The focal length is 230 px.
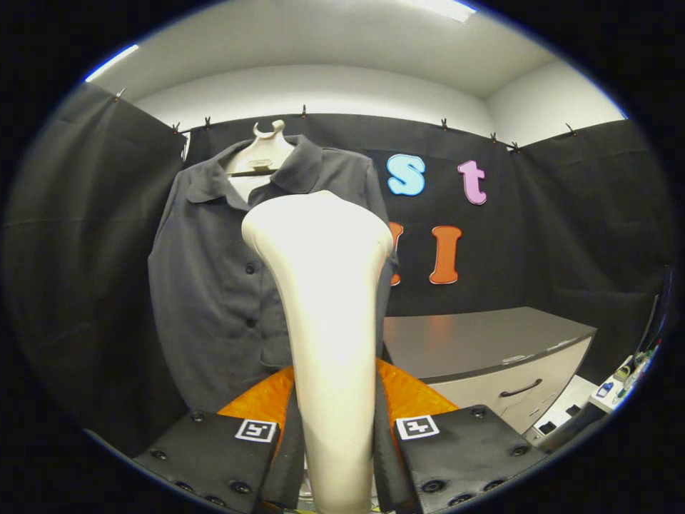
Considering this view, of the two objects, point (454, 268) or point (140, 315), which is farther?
point (454, 268)

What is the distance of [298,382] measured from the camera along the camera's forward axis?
9.3 centimetres

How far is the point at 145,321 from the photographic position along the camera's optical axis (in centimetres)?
67.4

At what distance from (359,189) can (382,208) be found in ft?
0.20

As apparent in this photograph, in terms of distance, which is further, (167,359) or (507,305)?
(507,305)

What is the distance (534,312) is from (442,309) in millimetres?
621

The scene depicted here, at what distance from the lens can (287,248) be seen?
0.381 feet

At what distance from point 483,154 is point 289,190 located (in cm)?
143.0

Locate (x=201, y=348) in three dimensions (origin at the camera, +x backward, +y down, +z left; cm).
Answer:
(-32.6, 18.0, 24.7)

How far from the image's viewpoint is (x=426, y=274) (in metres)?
1.11

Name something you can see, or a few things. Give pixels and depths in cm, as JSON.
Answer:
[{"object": "garment steamer", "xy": [325, 321], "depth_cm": 10.2}, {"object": "shirt", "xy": [212, 286], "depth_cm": 34.2}]

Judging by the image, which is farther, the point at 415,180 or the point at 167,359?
the point at 415,180

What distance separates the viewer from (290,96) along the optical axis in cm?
127.4

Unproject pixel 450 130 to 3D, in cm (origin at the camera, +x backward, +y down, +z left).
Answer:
(-116.2, -92.4, -68.5)

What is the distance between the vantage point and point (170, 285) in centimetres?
31.9

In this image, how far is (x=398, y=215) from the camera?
3.578 ft

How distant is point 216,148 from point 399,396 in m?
1.42

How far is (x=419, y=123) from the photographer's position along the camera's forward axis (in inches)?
45.07
